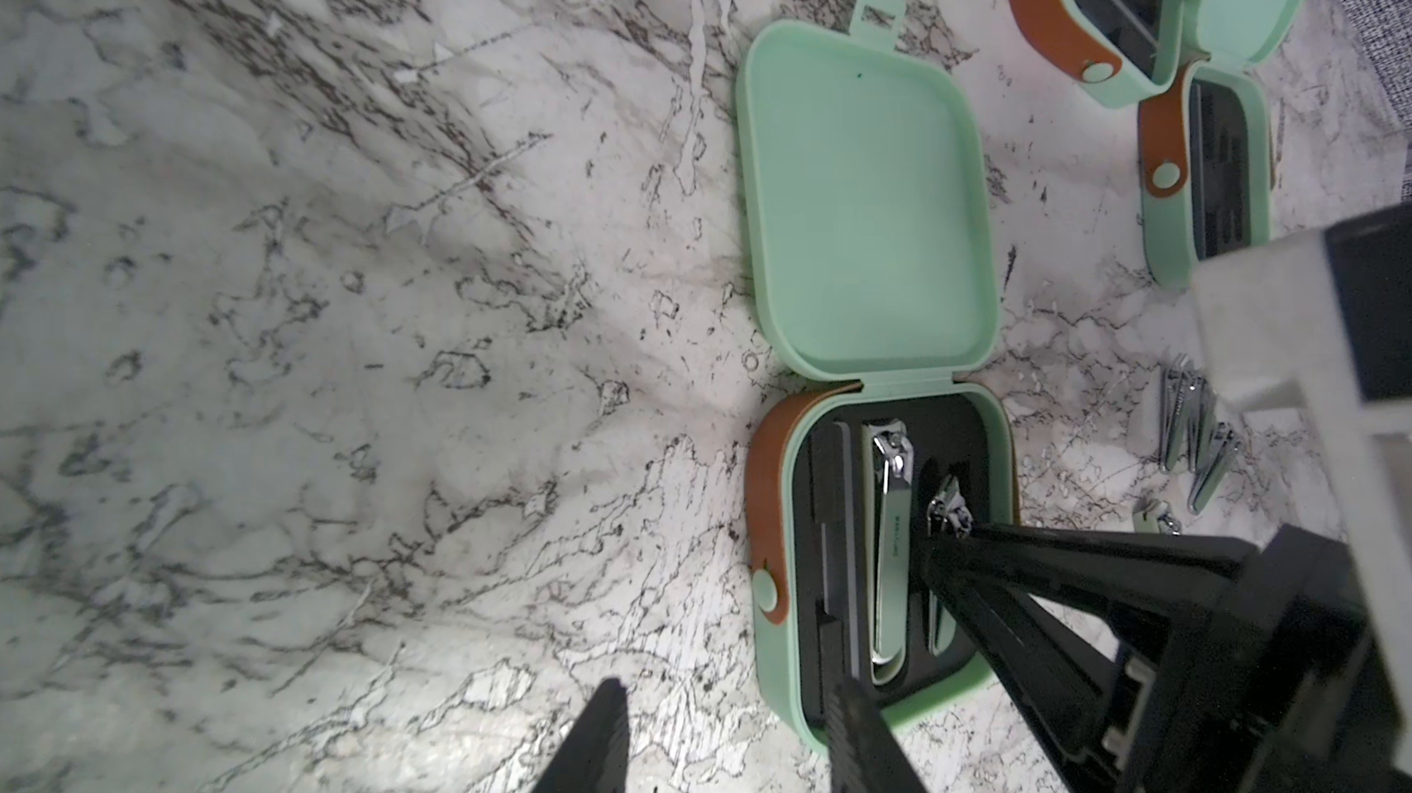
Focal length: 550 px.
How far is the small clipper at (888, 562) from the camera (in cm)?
17.4
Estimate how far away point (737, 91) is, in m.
0.164
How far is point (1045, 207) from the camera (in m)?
0.244
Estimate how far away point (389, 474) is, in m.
0.126
